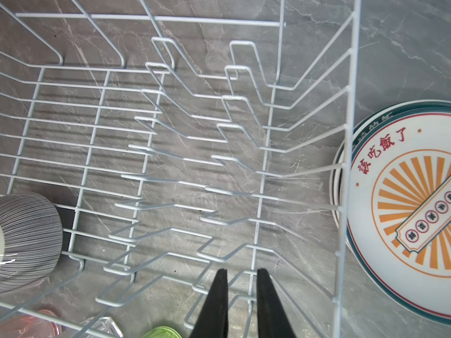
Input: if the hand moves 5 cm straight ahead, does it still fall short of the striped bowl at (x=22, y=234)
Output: Yep.
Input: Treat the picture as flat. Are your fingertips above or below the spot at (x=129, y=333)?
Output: In the picture, the fingertips are above the spot at (x=129, y=333).
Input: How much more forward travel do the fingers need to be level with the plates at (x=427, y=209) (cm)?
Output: About 8.9 cm, forward only.
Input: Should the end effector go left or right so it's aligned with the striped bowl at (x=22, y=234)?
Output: Left.
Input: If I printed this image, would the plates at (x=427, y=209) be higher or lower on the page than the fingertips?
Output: In the image, the plates at (x=427, y=209) appears higher than the fingertips.
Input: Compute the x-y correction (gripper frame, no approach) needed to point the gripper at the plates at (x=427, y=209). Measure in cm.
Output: To line the gripper up with the plates at (x=427, y=209) in its own frame, it should move 17.7 cm to the right and 3.3 cm down.
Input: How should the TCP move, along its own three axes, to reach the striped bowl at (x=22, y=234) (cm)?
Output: Move the gripper 24.5 cm to the left, 7.4 cm down and 10.5 cm forward.
